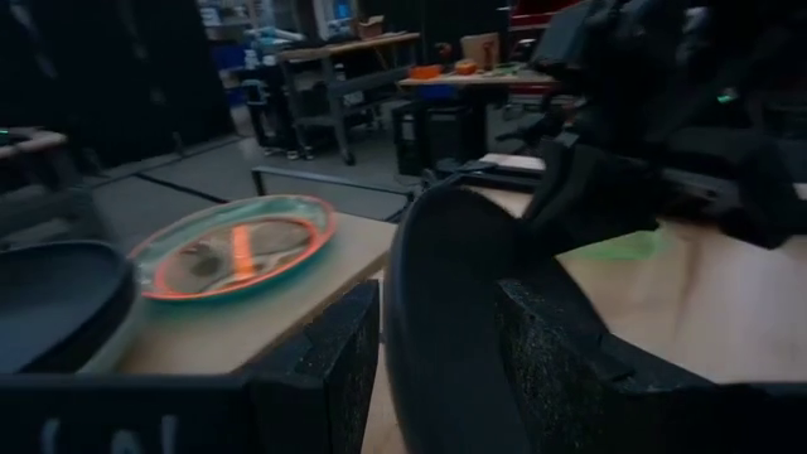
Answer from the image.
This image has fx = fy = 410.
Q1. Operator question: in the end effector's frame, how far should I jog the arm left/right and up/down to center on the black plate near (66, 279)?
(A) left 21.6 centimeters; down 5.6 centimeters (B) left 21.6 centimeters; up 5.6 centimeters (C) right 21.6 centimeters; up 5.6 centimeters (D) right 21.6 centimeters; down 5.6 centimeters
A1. (A)

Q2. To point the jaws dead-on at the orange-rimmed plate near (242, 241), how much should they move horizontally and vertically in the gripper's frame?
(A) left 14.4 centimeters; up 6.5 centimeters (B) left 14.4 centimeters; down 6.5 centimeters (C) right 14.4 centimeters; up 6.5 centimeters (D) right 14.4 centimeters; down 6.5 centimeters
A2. (B)

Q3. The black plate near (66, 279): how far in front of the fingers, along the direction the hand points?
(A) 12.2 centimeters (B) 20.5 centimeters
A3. (A)

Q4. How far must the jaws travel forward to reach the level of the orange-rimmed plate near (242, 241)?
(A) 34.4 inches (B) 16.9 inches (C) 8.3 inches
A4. (C)

